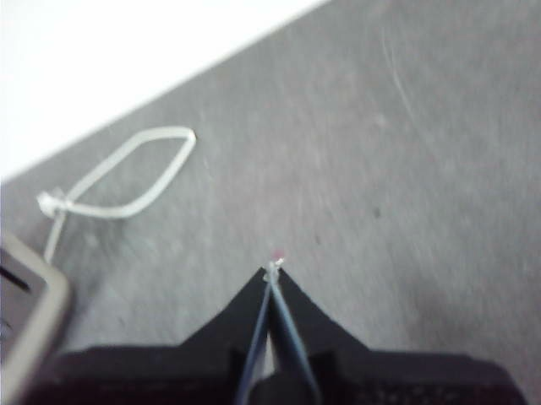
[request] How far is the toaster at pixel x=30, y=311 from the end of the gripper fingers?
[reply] ~0.304 m
